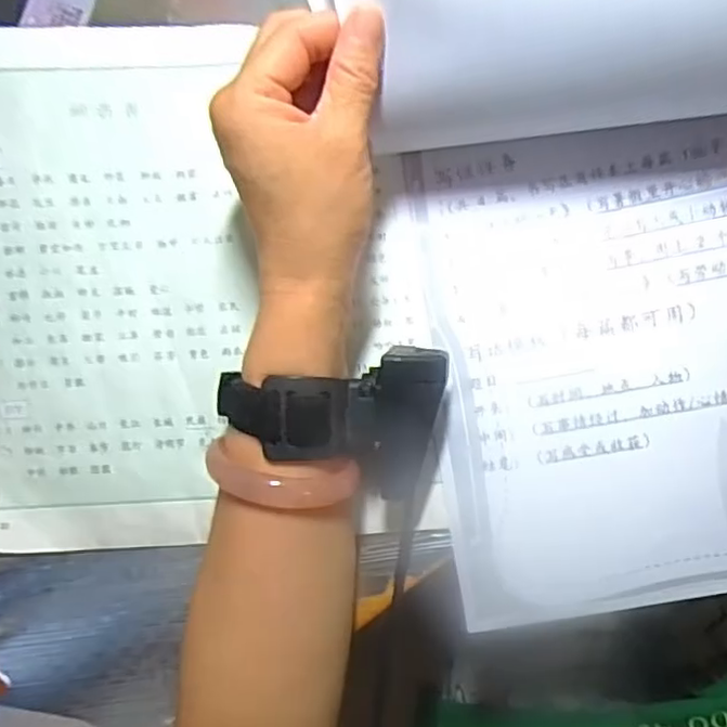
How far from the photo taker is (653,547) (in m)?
0.310

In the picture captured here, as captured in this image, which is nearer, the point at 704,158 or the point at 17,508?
the point at 704,158

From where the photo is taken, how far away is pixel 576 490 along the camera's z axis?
32.2 centimetres

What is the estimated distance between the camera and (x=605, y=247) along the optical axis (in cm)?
33.4

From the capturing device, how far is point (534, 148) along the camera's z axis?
35.2 centimetres

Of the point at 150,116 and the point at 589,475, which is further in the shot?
the point at 150,116

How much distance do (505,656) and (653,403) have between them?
21.8 cm

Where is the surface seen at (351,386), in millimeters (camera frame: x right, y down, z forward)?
(-4, 12, 305)

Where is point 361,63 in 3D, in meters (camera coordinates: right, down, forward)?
(0.002, -0.113, 0.283)

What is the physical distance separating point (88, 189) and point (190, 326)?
85 mm

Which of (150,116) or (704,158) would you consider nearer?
(704,158)

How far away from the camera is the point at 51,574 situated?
0.375 m

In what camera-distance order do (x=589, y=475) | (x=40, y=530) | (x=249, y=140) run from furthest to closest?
(x=40, y=530), (x=589, y=475), (x=249, y=140)

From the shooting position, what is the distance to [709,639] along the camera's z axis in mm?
417

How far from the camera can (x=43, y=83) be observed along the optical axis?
1.228 feet

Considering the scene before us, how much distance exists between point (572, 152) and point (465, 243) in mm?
69

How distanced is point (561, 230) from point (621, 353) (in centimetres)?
7.0

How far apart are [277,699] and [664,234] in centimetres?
28.6

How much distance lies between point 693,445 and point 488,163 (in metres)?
0.177

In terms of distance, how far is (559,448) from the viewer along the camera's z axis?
0.326 meters

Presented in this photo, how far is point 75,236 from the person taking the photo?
0.371 m

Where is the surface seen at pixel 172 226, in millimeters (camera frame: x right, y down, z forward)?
(-95, -66, 370)

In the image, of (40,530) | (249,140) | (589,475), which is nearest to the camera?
(249,140)
